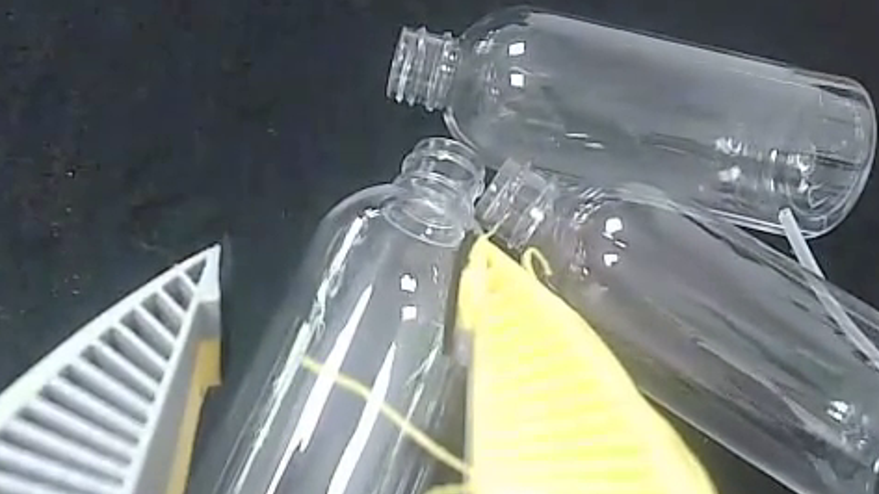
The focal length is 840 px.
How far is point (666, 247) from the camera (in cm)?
18.1
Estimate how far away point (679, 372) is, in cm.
17.3
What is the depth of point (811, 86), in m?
0.198
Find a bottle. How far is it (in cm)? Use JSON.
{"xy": [742, 136], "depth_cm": 19.3}
